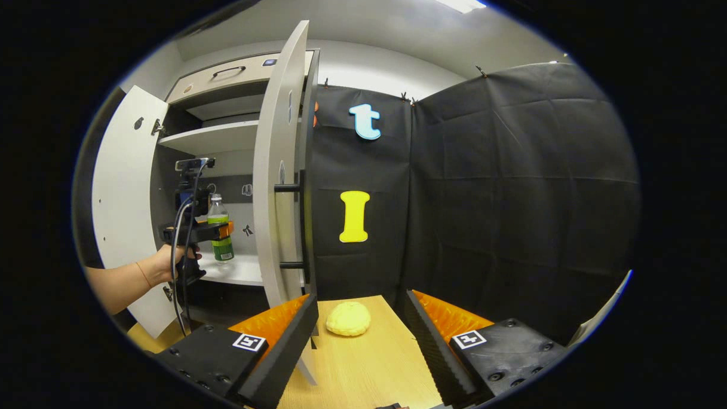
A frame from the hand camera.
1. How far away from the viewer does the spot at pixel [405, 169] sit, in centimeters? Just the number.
118.8
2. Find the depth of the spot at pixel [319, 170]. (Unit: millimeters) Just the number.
1004
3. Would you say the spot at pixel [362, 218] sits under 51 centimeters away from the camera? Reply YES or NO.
NO.
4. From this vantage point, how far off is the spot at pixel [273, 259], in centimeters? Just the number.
17.1
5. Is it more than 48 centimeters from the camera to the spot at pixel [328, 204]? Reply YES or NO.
YES.
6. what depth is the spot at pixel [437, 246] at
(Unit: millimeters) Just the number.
988
